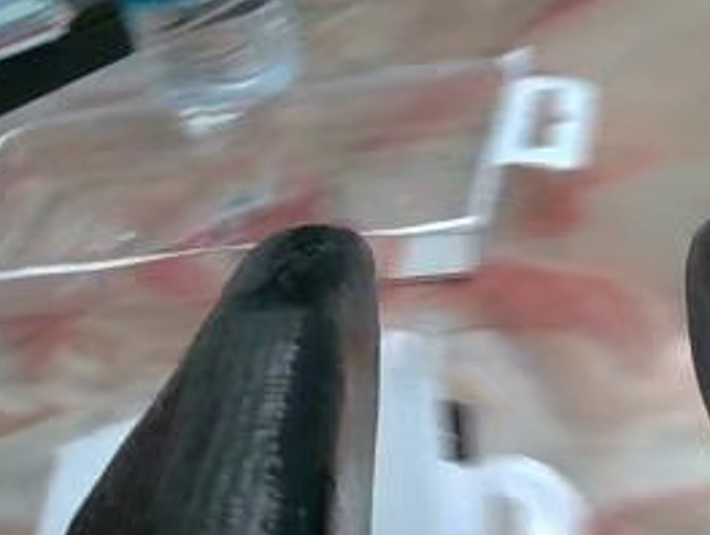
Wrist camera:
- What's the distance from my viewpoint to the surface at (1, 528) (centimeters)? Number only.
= 23.0
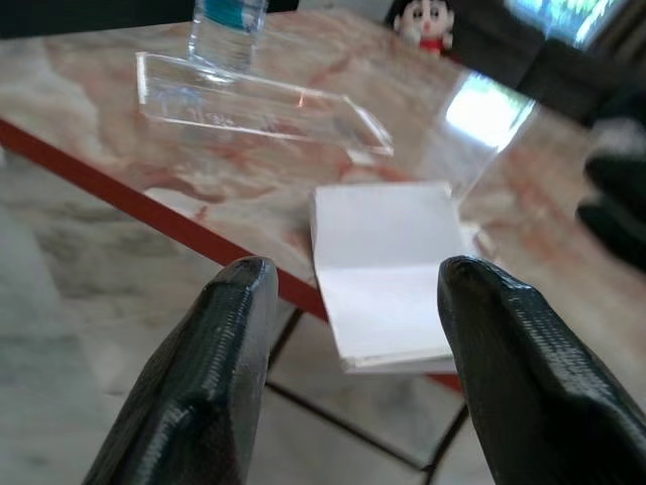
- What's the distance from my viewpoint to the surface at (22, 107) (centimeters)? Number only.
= 22.8
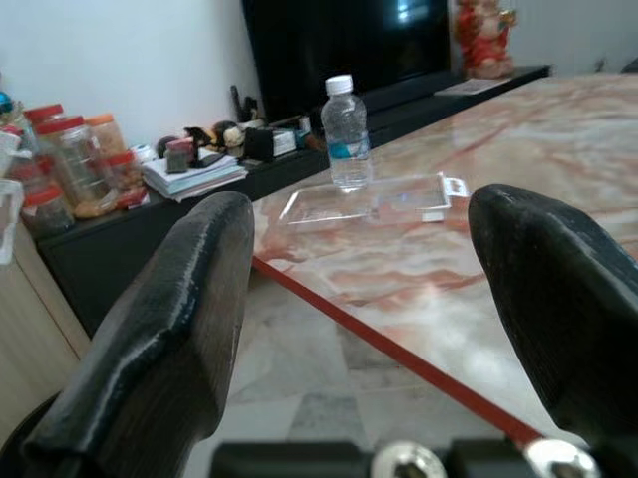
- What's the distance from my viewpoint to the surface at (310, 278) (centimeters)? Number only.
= 35.5
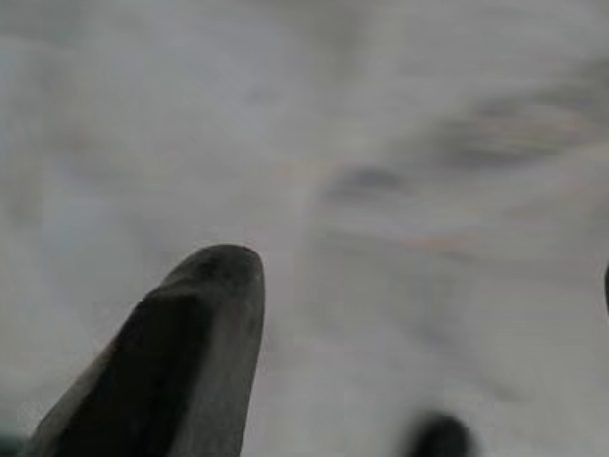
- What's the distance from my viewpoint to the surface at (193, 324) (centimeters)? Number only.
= 7.0
